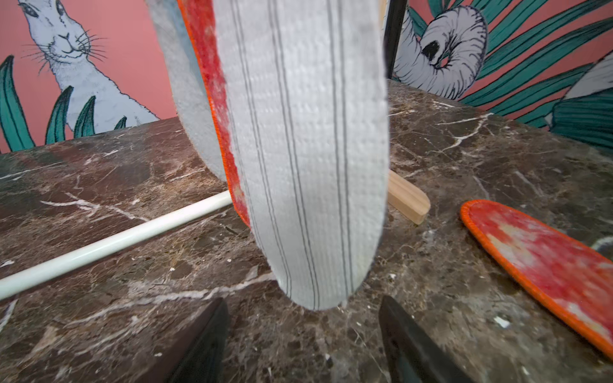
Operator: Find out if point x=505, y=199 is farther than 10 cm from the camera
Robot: Yes.
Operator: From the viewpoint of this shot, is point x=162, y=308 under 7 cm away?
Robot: No.
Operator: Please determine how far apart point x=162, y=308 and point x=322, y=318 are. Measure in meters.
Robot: Roughly 0.114 m in a straight line.
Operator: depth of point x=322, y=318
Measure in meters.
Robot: The depth is 0.146 m.
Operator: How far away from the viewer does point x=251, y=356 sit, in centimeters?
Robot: Maybe 13.2 cm.
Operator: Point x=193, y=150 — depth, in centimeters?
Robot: 31.7 cm or so.
